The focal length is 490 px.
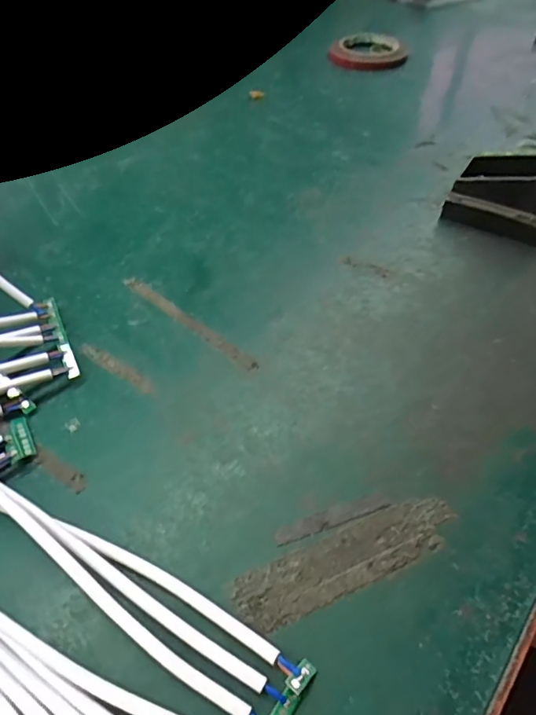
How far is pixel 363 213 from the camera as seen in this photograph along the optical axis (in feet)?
1.453

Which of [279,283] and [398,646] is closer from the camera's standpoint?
[398,646]

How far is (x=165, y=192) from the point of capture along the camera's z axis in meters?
0.471

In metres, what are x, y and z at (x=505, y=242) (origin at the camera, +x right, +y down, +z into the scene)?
(0.199, -0.096, 0.414)

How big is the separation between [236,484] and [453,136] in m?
0.467

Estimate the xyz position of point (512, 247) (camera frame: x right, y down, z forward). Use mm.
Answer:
(203, -91, 411)

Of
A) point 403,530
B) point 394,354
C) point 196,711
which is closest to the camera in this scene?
point 196,711

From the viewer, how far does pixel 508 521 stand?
0.855 feet

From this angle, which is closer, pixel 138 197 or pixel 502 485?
pixel 502 485

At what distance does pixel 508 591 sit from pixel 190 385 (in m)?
0.206

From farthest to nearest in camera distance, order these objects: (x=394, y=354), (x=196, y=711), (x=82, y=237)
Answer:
(x=82, y=237), (x=394, y=354), (x=196, y=711)

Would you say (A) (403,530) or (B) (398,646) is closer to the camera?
(B) (398,646)

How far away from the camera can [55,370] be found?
0.316 m

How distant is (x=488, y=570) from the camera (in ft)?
0.799

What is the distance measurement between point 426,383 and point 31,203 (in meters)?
0.389

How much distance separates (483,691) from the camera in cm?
21.2

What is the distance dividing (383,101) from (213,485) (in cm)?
53.6

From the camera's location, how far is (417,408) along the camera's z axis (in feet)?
1.013

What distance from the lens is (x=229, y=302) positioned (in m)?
0.369

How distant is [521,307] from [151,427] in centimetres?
27.9

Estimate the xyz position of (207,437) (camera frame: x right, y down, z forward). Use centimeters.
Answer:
(-3.6, 4.7, 29.2)

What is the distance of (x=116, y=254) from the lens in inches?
16.11

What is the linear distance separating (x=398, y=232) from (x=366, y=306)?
4.00 inches
